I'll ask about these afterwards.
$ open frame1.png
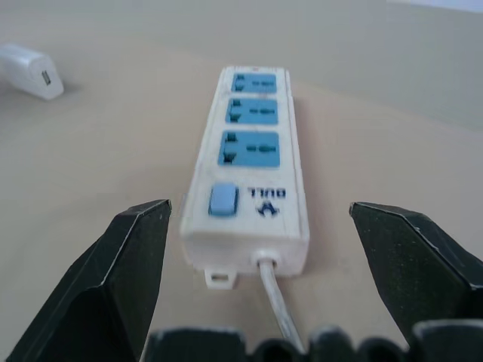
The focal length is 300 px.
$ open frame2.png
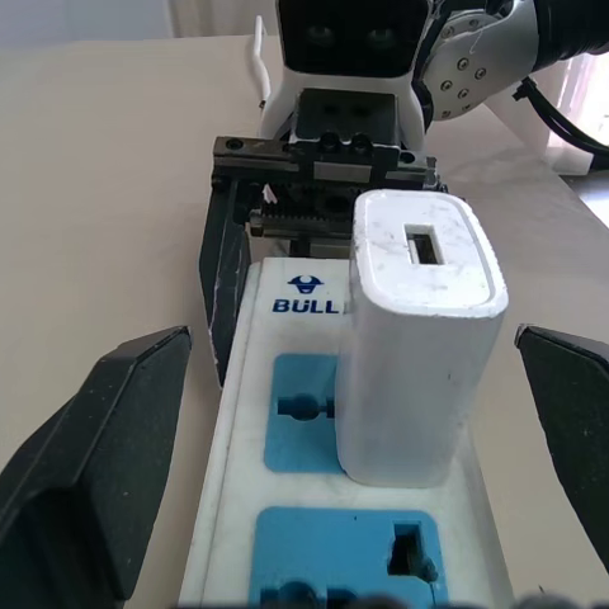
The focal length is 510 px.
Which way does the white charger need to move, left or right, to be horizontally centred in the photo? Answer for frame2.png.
Left.
